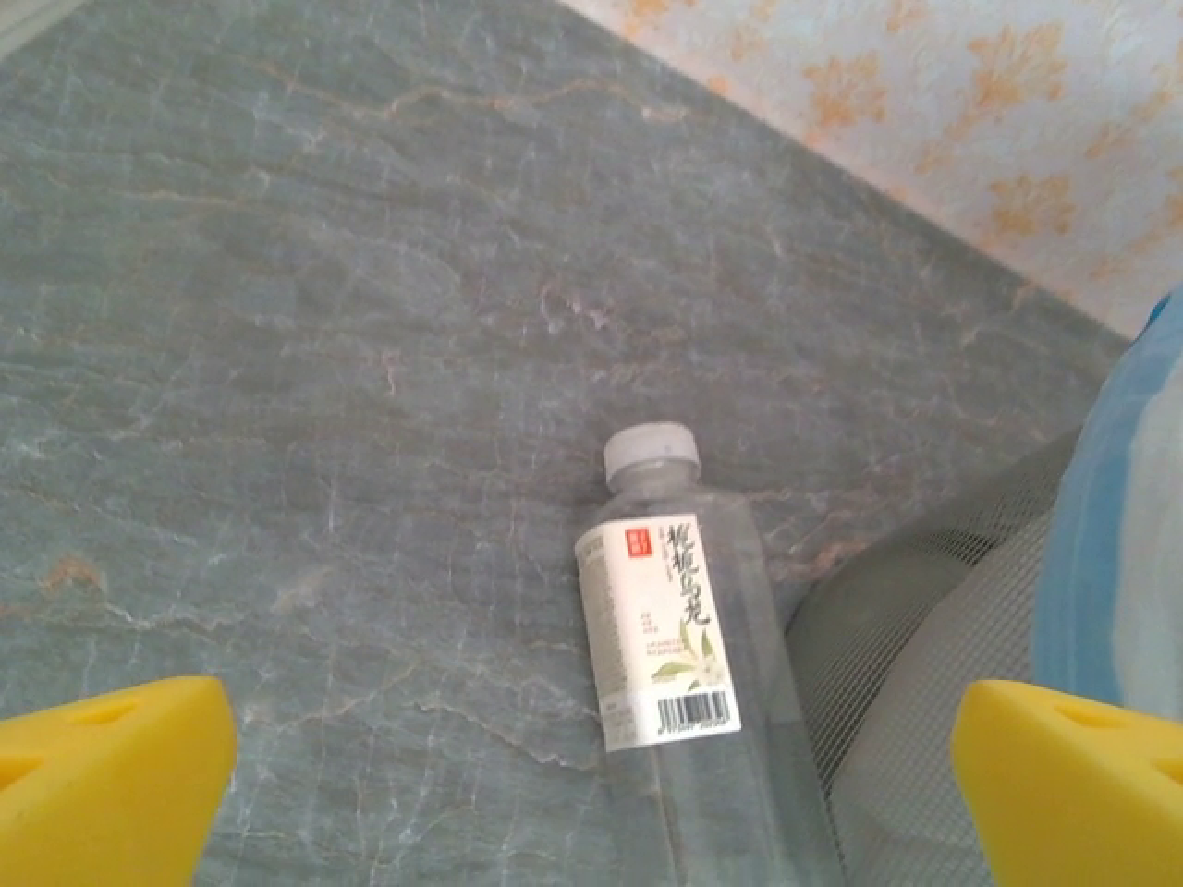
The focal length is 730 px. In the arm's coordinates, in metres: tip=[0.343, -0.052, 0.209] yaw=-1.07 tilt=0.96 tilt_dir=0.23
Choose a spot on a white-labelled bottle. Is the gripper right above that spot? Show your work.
White-labelled bottle: pixel (666, 638)
Spot straight below the gripper: (404, 770)
Offset right in the image ≈ 0.083 m
Offset up in the image ≈ 0.043 m
Image right, in the arm's axes = (cos(yaw), sin(yaw)) = (cos(-1.07), sin(-1.07)) = (0.480, -0.877)
Image up, in the arm's axes = (-sin(yaw), cos(yaw)) = (0.877, 0.480)
Move = offset right × image right + offset up × image up = 0.083 × (0.480, -0.877) + 0.043 × (0.877, 0.480) = (0.078, -0.052) m
Goal = tip + move = (0.343, -0.052) + (0.078, -0.052) = (0.421, -0.104) m
Length of the move = √(0.078² + (-0.052)²) = 0.094 m
Lined up (within 0.02 m)? 0.094 ≥ 0.02, so no
